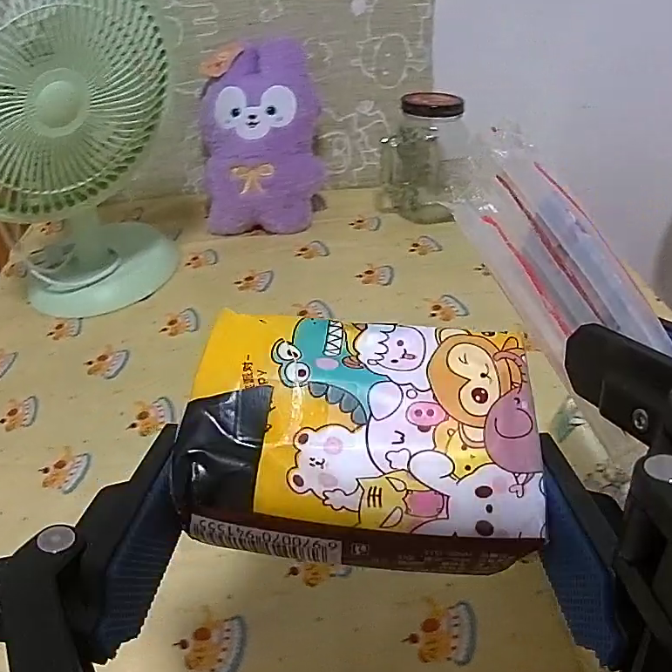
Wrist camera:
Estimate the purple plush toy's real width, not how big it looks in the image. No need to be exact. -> 5 inches
